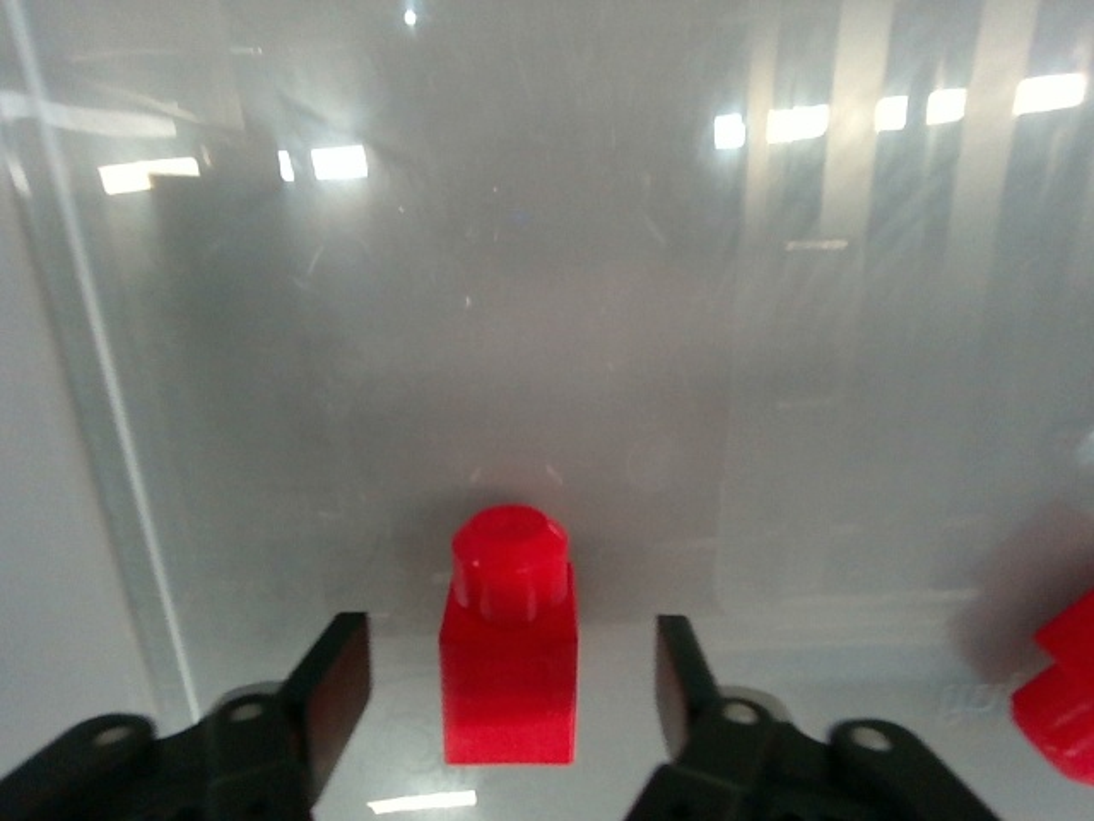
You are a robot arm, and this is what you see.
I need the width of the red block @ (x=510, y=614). About 3.0 cm
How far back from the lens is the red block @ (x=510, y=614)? About 14.7 cm
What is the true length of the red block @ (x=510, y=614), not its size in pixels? About 5.9 cm
